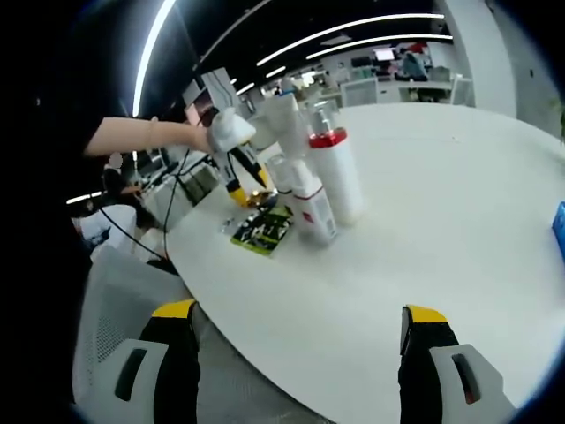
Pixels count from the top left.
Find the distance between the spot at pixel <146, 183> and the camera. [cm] 111.5 cm
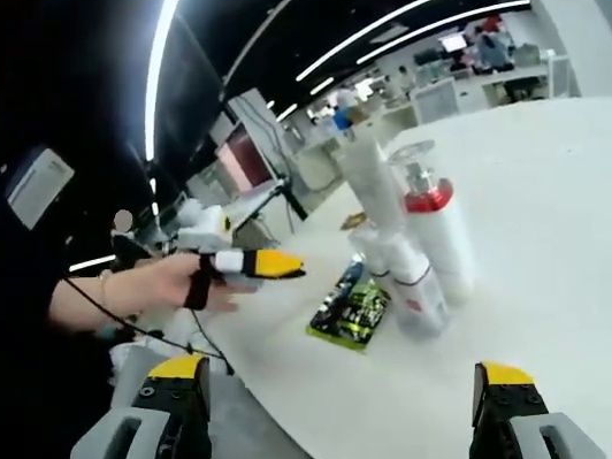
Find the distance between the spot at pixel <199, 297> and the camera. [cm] 30.3 cm
